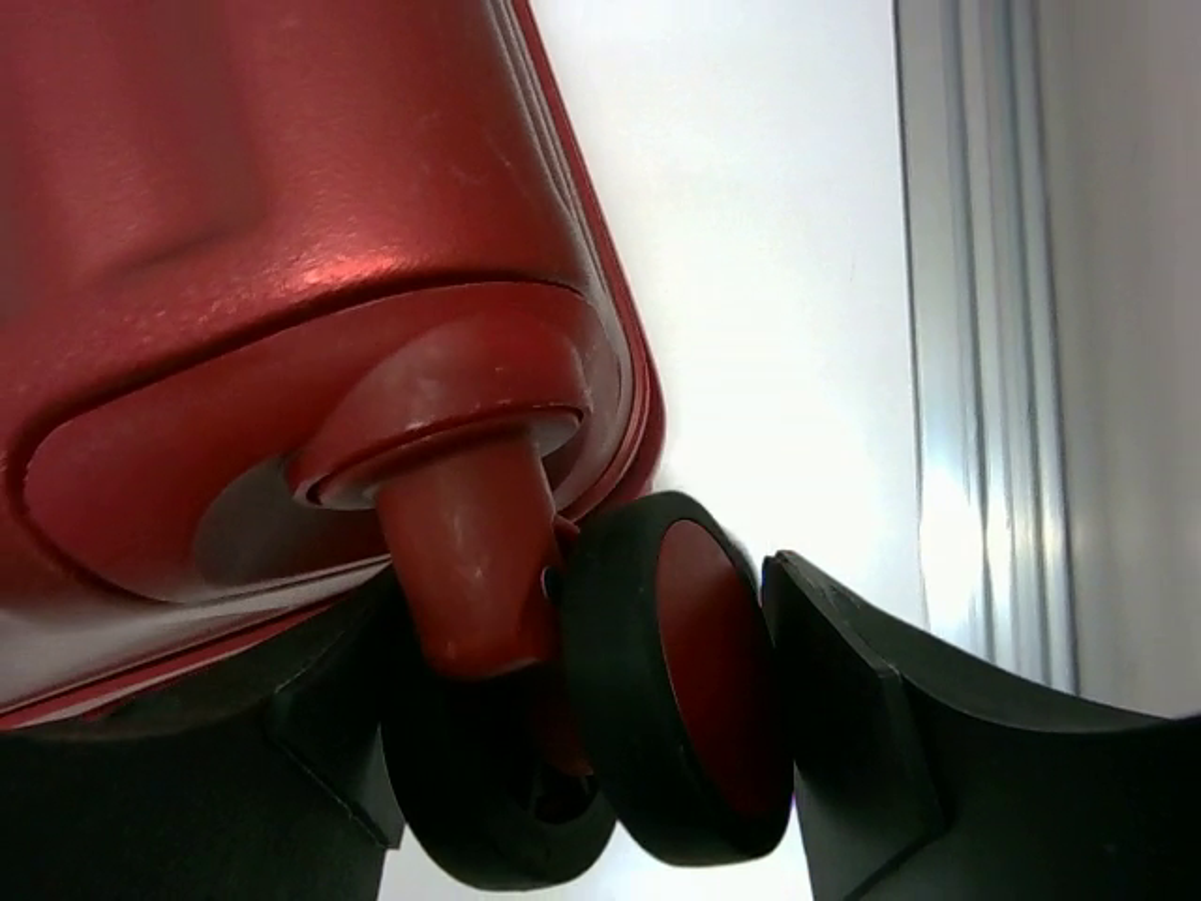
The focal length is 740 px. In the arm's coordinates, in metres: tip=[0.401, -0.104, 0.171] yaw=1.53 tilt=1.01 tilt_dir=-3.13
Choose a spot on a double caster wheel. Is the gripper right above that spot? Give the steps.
Double caster wheel: pixel (676, 697)
Where the gripper would land: (600, 566)
Offset right in the image ≈ 0.015 m
Offset up in the image ≈ -0.018 m
Image right, in the arm's axes = (cos(yaw), sin(yaw)) = (cos(1.53), sin(1.53)) = (0.041, 0.999)
Image up, in the arm's axes = (-sin(yaw), cos(yaw)) = (-0.999, 0.041)
Move = offset right × image right + offset up × image up = 0.015 × (0.041, 0.999) + (-0.018) × (-0.999, 0.041) = (0.019, 0.014) m
New position = tip + move = (0.401, -0.104) + (0.019, 0.014) = (0.420, -0.090) m
Length of the move = √(0.019² + 0.014²) = 0.024 m
Lined up (within 0.02 m)? 0.024 ≥ 0.02, so no
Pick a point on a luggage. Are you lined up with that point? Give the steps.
Luggage: pixel (228, 226)
Where the gripper would land: (600, 566)
Offset right in the image ≈ -0.051 m
Offset up in the image ≈ 0.050 m
Image right, in the arm's axes = (cos(yaw), sin(yaw)) = (cos(1.53), sin(1.53)) = (0.041, 0.999)
Image up, in the arm's axes = (-sin(yaw), cos(yaw)) = (-0.999, 0.041)
Move = offset right × image right + offset up × image up = -0.051 × (0.041, 0.999) + 0.050 × (-0.999, 0.041) = (-0.052, -0.049) m
New position = tip + move = (0.401, -0.104) + (-0.052, -0.049) = (0.349, -0.153) m
Length of the move = √((-0.052)² + (-0.049)²) = 0.071 m
Lined up (within 0.02 m)? 0.071 ≥ 0.02, so no
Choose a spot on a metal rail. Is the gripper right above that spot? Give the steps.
Metal rail: pixel (976, 376)
Where the gripper would land: (600, 566)
Offset right in the image ≈ 0.159 m
Offset up in the image ≈ 0.090 m
Image right, in the arm's axes = (cos(yaw), sin(yaw)) = (cos(1.53), sin(1.53)) = (0.041, 0.999)
Image up, in the arm's axes = (-sin(yaw), cos(yaw)) = (-0.999, 0.041)
Move = offset right × image right + offset up × image up = 0.159 × (0.041, 0.999) + 0.090 × (-0.999, 0.041) = (-0.083, 0.163) m
New position = tip + move = (0.401, -0.104) + (-0.083, 0.163) = (0.318, 0.059) m
Length of the move = √((-0.083)² + 0.163²) = 0.183 m
Lined up (within 0.02 m)? 0.183 ≥ 0.02, so no
